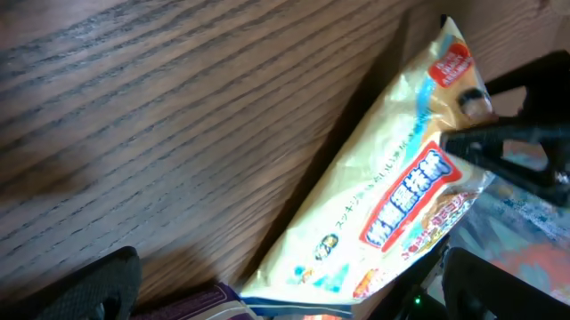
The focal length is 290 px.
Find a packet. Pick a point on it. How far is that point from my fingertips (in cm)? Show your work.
Where the fingertips would meet: at (283, 263), depth ~ 9.5 cm
Packet: at (396, 189), depth ~ 19.8 cm
Forward = object depth - fingertip depth = 19.8 - 9.5 = 10.3 cm
Right of the fingertips ~ 7.7 cm
Down from the fingertips ~ -1.4 cm
Total distance = sqrt(forward**2 + right**2 + down**2) = sqrt(10.3**2 + 7.7**2 + (-1.4)**2) = 12.9 cm
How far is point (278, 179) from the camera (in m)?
0.174
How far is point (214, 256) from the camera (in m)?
0.162
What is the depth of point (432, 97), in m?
0.185
